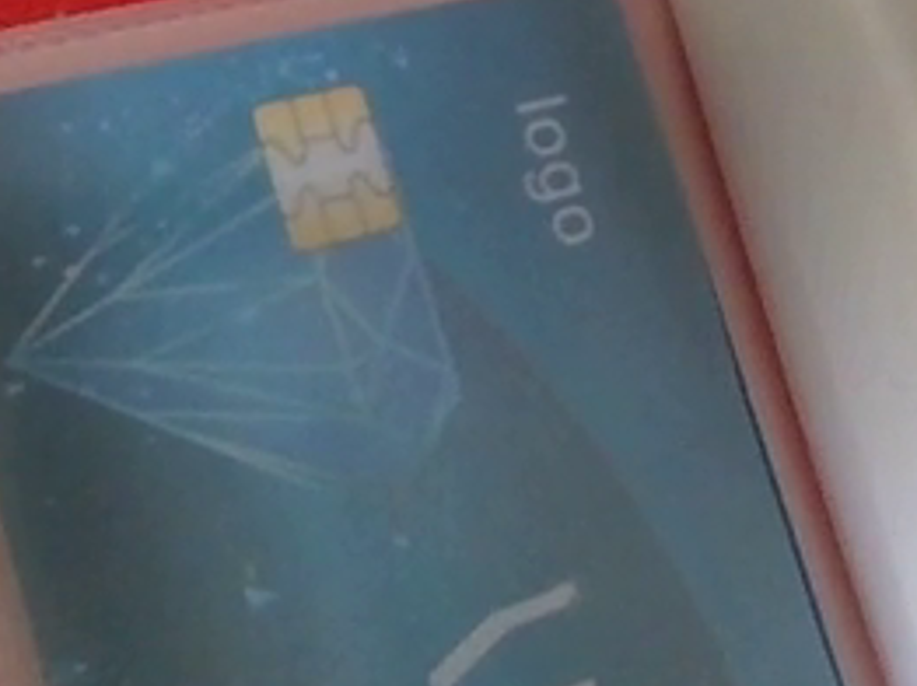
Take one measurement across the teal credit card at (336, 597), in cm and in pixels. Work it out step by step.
Physical span ~ 5.3 cm
Endpoints: (43, 679), (772, 478)
Span in the image = sqrt((772 - 43)**2 + (679 - 478)**2) = 756 px
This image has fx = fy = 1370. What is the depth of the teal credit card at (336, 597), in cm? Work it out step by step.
Depth = focal length * physical span / span in the image = 1370 * 5.3 / 756 = 9.6 cm
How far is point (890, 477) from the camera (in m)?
0.103
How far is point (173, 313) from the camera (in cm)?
9.4
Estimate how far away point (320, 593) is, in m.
0.093
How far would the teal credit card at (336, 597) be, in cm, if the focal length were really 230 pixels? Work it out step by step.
Depth = focal length * physical span / span in the image = 230 * 5.3 / 756 = 1.6 cm
